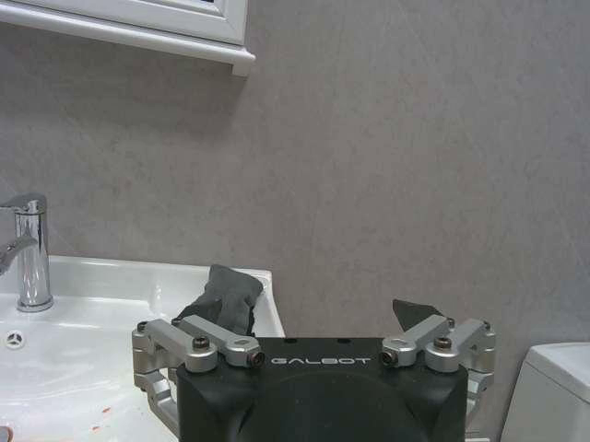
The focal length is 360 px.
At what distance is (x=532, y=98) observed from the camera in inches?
26.94

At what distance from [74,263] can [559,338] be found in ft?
3.394

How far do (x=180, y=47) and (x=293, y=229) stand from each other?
0.355 meters

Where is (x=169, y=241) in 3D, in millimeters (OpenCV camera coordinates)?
(-221, 32, 649)

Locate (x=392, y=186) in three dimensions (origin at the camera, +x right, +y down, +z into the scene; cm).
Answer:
(19.4, -7.2, 68.5)

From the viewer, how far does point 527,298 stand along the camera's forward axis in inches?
31.02

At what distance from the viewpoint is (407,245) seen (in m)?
0.719

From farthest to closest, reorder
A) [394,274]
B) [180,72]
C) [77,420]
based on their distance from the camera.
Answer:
[394,274] → [180,72] → [77,420]

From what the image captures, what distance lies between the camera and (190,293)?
0.640 m

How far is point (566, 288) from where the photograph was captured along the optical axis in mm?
795

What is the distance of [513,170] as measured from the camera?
2.340 ft

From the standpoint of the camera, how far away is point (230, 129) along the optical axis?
0.620m

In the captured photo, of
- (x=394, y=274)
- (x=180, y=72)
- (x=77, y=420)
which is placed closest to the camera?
(x=77, y=420)

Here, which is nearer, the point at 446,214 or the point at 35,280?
the point at 35,280

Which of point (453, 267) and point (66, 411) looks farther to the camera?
point (453, 267)

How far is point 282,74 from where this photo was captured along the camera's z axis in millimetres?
610

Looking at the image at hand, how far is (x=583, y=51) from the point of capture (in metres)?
0.677

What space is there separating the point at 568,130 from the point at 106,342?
92.8 cm

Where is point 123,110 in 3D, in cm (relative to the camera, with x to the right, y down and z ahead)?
(-27.8, -18.8, 58.9)

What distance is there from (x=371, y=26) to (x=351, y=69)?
78 millimetres

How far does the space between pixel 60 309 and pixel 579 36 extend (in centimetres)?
104.2

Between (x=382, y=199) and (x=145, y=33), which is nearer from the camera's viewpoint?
(x=145, y=33)

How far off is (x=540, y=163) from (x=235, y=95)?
2.027 ft
